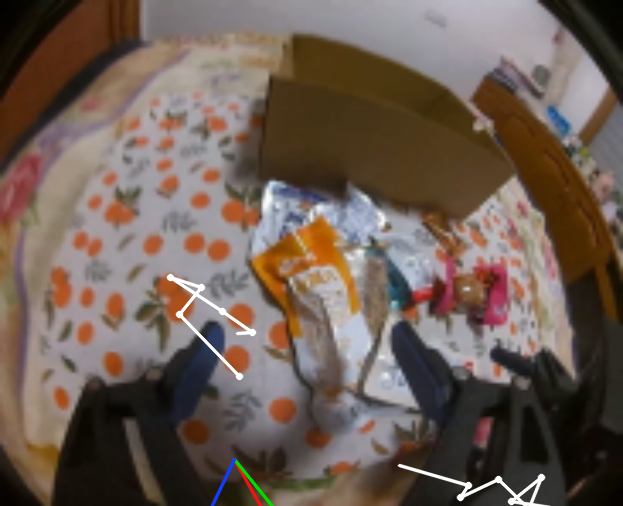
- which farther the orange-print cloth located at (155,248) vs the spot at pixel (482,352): The spot at pixel (482,352).
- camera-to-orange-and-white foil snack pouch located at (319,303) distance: 167 mm.
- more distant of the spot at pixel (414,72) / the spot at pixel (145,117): The spot at pixel (414,72).
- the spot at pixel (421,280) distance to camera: 213 mm.
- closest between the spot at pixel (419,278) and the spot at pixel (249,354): The spot at pixel (249,354).
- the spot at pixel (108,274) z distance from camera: 163 mm.
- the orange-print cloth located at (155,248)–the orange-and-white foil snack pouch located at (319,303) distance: 155 mm.
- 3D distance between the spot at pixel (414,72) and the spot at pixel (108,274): 519 mm.
